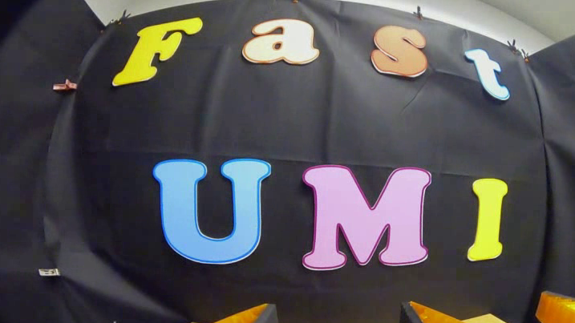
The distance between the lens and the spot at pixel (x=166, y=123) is 78.9 cm.
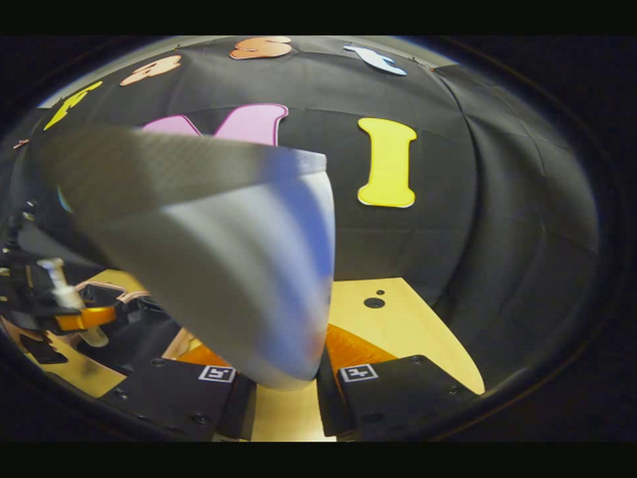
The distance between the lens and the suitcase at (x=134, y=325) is 24.0 cm.
